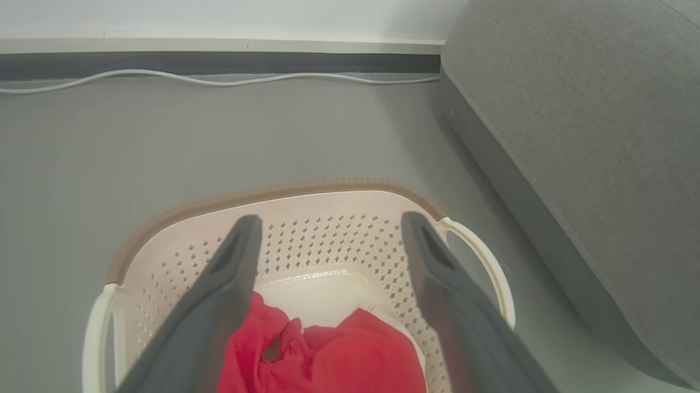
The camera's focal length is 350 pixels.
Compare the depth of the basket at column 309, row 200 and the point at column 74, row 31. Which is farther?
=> point at column 74, row 31
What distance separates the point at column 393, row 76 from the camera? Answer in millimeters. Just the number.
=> 740
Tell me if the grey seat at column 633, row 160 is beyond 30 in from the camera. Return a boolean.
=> False
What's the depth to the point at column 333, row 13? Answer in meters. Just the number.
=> 0.605
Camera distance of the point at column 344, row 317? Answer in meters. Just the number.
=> 0.416
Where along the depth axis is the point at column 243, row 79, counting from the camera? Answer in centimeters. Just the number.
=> 61.9
